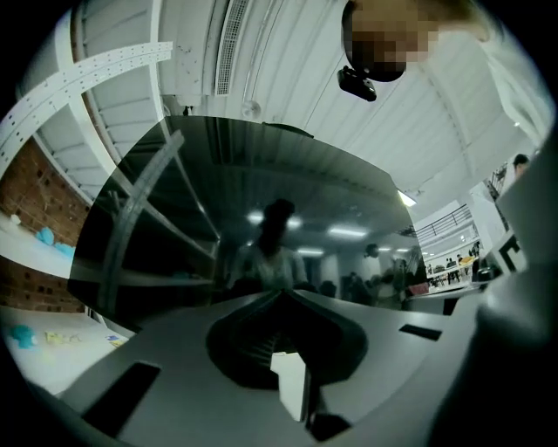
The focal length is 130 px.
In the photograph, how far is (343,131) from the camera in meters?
1.421

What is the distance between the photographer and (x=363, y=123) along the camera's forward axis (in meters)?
1.273

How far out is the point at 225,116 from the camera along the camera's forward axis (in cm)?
134.3

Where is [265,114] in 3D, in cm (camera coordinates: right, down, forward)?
(-17.1, -133.4, 133.6)

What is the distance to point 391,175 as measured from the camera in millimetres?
1868

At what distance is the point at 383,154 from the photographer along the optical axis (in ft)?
5.217

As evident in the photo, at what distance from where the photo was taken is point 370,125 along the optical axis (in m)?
1.268

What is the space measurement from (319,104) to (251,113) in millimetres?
814

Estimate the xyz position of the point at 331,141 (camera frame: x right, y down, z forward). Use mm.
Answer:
(724, -1137, 1583)

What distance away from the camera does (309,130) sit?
1482mm

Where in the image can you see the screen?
(253,228)

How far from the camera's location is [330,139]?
5.080 feet
